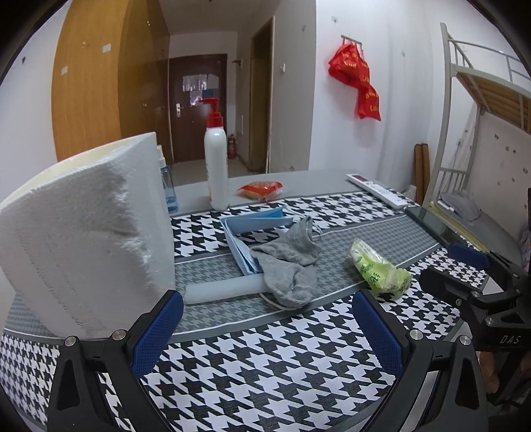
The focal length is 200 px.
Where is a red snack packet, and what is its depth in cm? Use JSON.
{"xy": [261, 190], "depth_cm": 38.9}
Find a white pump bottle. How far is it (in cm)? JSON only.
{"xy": [216, 165], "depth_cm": 31.4}
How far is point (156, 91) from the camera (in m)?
1.813
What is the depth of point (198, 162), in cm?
334.0
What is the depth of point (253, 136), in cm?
257.0
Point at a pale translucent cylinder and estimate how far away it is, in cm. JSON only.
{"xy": [222, 289], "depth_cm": 20.2}
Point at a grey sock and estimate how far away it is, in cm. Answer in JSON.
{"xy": [285, 266], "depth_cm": 21.3}
